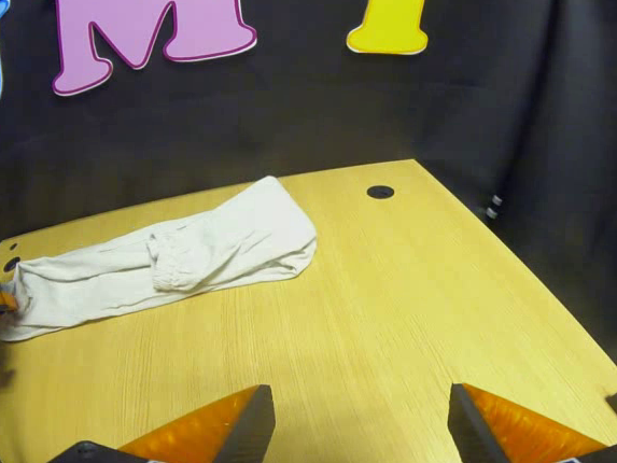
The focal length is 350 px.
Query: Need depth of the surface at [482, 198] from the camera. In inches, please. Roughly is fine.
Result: approximately 34 in
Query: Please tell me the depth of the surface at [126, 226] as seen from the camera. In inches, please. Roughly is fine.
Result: approximately 26 in
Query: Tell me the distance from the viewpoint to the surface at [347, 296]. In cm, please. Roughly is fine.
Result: approximately 46 cm
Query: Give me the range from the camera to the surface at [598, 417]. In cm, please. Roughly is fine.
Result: approximately 23 cm
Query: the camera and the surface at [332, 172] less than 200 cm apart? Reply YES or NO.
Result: YES
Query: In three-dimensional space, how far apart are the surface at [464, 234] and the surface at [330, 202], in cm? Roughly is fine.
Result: approximately 27 cm
